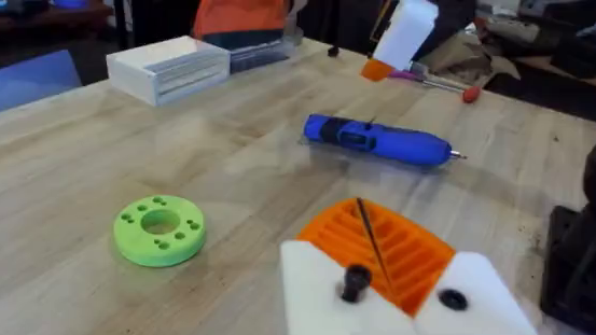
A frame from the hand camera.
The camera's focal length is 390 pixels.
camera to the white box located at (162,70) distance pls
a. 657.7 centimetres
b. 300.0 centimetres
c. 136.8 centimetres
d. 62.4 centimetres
d
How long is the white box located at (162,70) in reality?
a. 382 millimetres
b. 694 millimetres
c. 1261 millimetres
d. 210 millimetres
d
